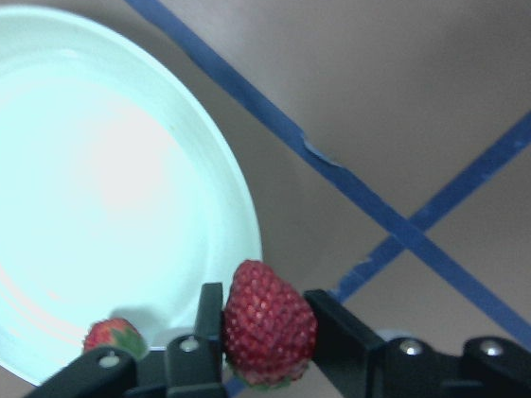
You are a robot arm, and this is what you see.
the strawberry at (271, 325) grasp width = 2.8 cm
